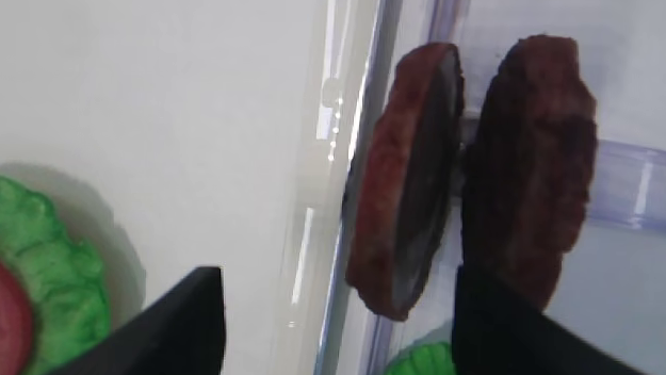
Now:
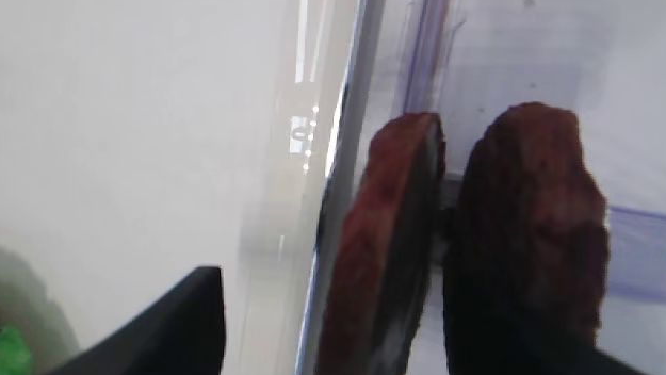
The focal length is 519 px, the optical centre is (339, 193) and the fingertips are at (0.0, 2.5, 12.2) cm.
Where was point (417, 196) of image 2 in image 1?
[437, 110]
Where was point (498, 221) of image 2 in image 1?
[507, 136]
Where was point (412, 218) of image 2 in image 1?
[433, 130]
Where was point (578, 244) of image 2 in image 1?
[569, 133]
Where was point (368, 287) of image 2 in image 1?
[394, 173]
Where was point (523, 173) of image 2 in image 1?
[526, 86]
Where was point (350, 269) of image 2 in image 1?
[380, 160]
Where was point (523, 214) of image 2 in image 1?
[526, 119]
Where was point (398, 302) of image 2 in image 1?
[419, 202]
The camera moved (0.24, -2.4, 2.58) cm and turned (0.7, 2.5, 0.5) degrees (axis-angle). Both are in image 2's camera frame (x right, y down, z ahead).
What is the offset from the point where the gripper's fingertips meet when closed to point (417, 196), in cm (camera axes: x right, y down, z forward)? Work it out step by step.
Match in image 1: (437, 110)
Lens distortion: small
With the camera's turn undone = (437, 110) rotated by (-0.7, -2.5, -0.5) degrees = (413, 116)
Disparity in y = 116 - 196 = -80 px
Pixels from centre = 116 - 193 = -77 px
Depth = (focal length * move down - pixels from centre * move ahead) / disparity = (519 * (-2.4) - (-77) * 2.58) / (-80) = (-1245.6 - (-198.66)) / (-80) = -1046.94 / (-80) = 13.1 cm
Right of the camera = (x - centre x) * depth / focal length = (417 - 339) * 13.1 / 519 = 2.0 cm
Down from the camera = (y - centre y) * depth / focal length = (196 - 193) * 13.1 / 519 = 0.1 cm
From the fingertips = (right, down, depth) - fingertips = (2.0, 0.1, 13.1) - (0.0, 2.5, 12.2) = (2.0, -2.4, 0.9) cm
Would the fingertips close on that exact spot? no
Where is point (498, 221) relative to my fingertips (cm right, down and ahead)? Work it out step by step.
Match in image 1: (507, 136)
Lens distortion: small
With the camera's turn undone = (507, 136) rotated by (-0.7, -2.5, -0.5) degrees = (482, 142)
Disparity in y = 142 - 221 = -79 px
Pixels from centre = 142 - 193 = -51 px
Depth = (focal length * move down - pixels from centre * move ahead) / disparity = (519 * (-2.4) - (-51) * 2.58) / (-79) = (-1245.6 - (-131.58)) / (-79) = -1114.02 / (-79) = 14.1 cm
Right of the camera = (x - centre x) * depth / focal length = (498 - 339) * 14.1 / 519 = 4.3 cm
Down from the camera = (y - centre y) * depth / focal length = (221 - 193) * 14.1 / 519 = 0.8 cm
From the fingertips = (right, down, depth) - fingertips = (4.3, 0.8, 14.1) - (0.0, 2.5, 12.2) = (4.3, -1.7, 1.9) cm
Would the fingertips close on that exact spot? no
